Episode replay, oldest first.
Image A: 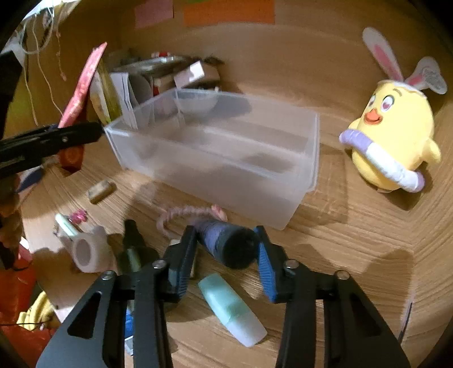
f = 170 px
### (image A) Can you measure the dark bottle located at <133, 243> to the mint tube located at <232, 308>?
100 millimeters

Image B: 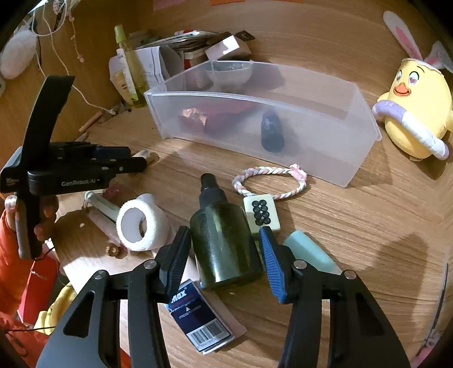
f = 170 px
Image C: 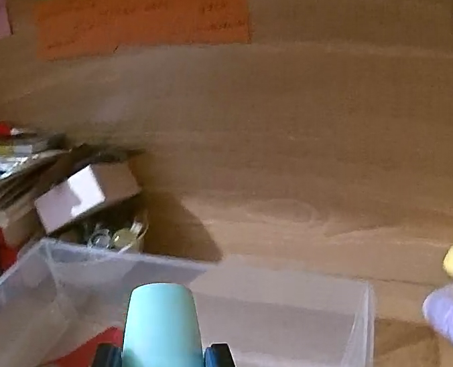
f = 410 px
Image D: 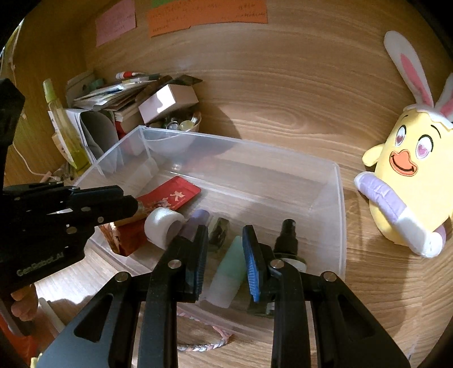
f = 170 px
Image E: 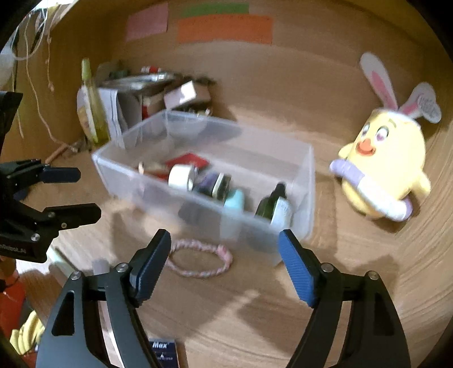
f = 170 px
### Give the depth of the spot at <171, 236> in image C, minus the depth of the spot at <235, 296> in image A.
296 millimeters

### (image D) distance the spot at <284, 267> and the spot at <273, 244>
107 millimeters

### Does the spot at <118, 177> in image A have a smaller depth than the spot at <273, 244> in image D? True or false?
false

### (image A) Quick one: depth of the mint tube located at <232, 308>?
111 millimeters

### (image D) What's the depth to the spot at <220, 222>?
166 millimeters

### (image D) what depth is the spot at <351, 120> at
198 millimeters

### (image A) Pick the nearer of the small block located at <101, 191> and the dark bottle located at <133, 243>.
the dark bottle

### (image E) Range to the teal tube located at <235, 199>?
218 millimeters

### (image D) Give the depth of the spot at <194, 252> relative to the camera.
87 millimeters

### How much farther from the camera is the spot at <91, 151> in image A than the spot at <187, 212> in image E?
135 millimeters

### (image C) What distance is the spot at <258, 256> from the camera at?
399 millimeters

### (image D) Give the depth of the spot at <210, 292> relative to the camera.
132 millimeters

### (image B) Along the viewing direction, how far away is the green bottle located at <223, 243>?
98 millimeters

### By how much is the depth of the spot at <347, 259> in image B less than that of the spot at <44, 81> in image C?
274 millimeters

